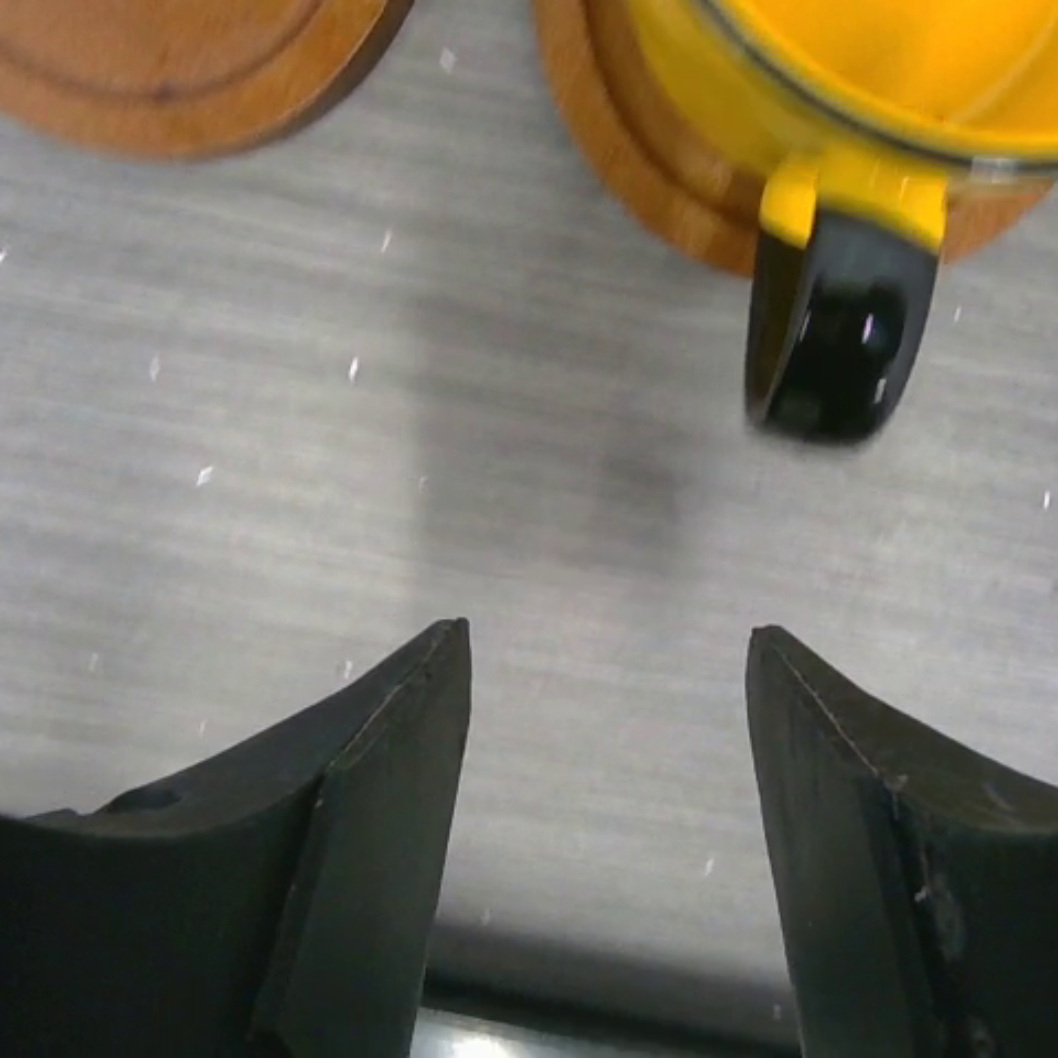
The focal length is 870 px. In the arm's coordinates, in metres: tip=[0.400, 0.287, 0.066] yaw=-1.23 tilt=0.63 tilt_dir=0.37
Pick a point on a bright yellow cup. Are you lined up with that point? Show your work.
Bright yellow cup: at (867, 104)
Going straight down, the gripper lands at: (613, 567)
Error right in the image ~ 0.027 m
Error up in the image ~ 0.073 m
Image right, in the arm's axes = (cos(yaw), sin(yaw)) = (cos(-1.23), sin(-1.23)) = (0.334, -0.942)
Image up, in the arm's axes = (-sin(yaw), cos(yaw)) = (0.942, 0.334)
Move = error right * image right + error up * image up = 0.027 * (0.334, -0.942) + 0.073 * (0.942, 0.334) = (0.078, -0.001) m
Goal = tip + move = (0.400, 0.287) + (0.078, -0.001) = (0.478, 0.286) m
Distance to move = sqrt(0.078**2 + (-0.001)**2) = 0.078 m
Lined up (within 0.02 m)? 0.078 >= 0.02, so no
